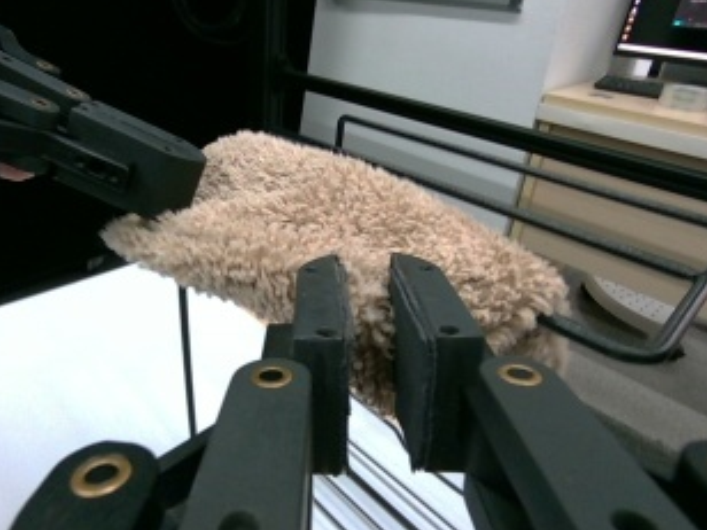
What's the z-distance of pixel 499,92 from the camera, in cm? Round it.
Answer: Pixel 499,92 sits about 131 cm away.
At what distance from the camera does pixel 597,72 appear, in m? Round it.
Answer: Estimated at 1.47 m.
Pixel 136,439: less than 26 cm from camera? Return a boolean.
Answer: False
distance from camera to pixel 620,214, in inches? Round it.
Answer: About 50 in.
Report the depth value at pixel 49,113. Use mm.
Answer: The depth is 134 mm.
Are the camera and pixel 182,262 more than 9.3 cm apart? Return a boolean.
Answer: True
